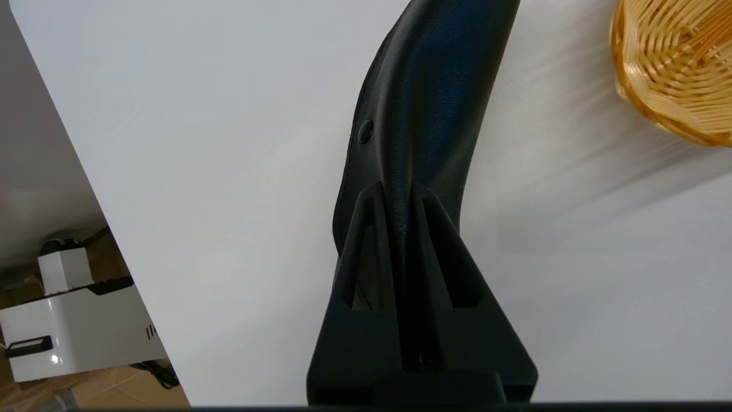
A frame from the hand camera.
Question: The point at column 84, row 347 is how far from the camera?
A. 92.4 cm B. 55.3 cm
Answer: A

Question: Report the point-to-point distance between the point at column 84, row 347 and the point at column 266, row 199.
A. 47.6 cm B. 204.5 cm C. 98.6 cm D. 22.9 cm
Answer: C

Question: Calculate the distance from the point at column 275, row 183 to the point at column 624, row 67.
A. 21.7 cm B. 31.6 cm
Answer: A

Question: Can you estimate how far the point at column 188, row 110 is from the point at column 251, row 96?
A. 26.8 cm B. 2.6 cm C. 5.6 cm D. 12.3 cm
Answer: C

